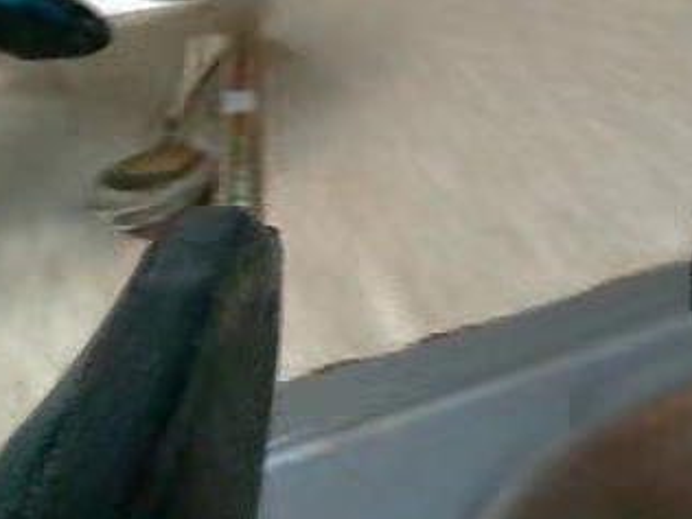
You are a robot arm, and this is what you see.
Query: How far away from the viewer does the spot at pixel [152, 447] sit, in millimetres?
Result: Depth: 64 millimetres.
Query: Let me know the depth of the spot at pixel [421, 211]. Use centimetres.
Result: Looks like 29.7 centimetres.
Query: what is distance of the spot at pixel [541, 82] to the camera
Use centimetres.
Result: Depth: 37.3 centimetres.
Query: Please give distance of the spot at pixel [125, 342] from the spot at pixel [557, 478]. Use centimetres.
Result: 16.0 centimetres
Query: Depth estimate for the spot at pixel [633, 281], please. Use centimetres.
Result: I'd say 25.3 centimetres.
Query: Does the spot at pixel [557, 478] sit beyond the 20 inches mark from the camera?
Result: no
